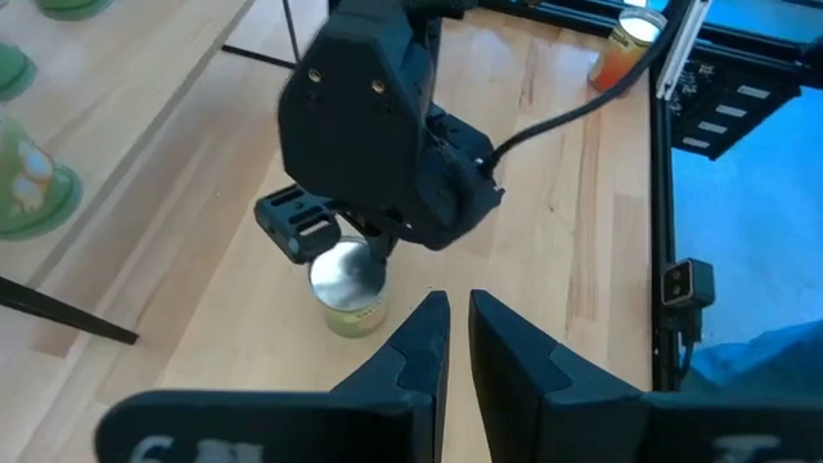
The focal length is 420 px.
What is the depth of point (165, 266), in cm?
44.1
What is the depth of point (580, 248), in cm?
49.4
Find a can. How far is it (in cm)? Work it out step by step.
Position in the image: (347, 274)
Edges: (320, 301), (385, 272)
Size in pixels = √((385 - 320)² + (301 - 272)²) = 71 px
Actual size ≈ 5.8 cm
Distance = focal length × actual size / size in pixels = 420 × 5.8 / 71 = 34.3 cm
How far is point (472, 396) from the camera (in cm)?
40.8
